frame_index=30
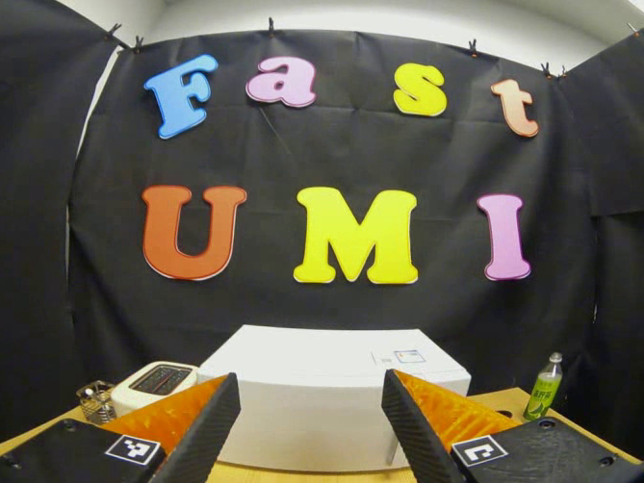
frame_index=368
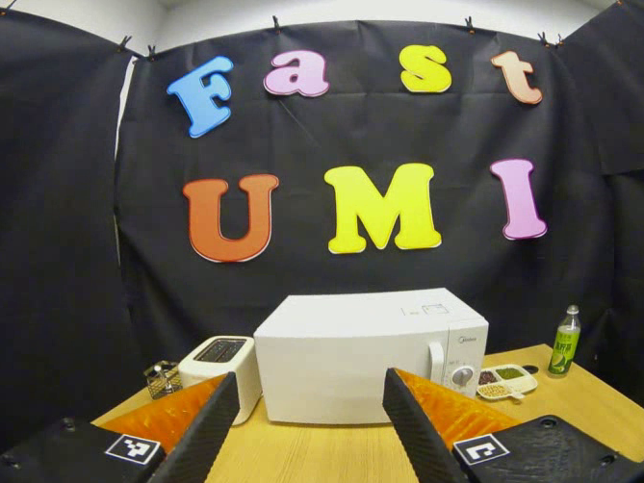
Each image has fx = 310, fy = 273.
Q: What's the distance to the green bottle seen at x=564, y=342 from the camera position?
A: It's 50.8cm away.
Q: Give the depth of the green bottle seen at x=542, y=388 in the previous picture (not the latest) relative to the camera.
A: Approximately 45.9cm.
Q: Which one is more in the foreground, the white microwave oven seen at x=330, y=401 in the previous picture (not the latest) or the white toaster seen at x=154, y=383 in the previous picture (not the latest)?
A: Going with the white microwave oven.
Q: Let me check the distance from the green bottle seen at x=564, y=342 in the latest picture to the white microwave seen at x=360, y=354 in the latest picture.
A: Around 49.7cm.
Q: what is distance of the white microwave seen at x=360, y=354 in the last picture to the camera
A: Around 47.8cm.
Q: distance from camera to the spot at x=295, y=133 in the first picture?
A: Around 85.6cm.
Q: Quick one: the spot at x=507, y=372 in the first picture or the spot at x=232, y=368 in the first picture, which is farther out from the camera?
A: That would be the spot at x=507, y=372 in the first picture.
